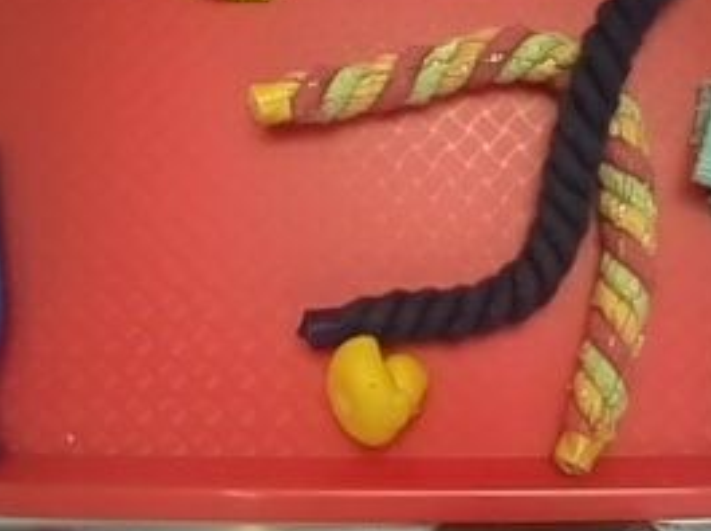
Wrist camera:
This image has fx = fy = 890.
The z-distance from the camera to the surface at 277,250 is 29.6 centimeters.
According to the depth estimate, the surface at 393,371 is 27.4 centimeters from the camera.
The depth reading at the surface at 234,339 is 29.5 centimeters.
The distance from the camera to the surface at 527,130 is 28.9 centimeters.
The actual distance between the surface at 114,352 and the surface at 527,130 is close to 15.4 centimeters.
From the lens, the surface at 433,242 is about 29.0 centimeters away.
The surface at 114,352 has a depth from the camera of 29.9 centimeters.
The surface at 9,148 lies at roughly 30.9 centimeters from the camera.
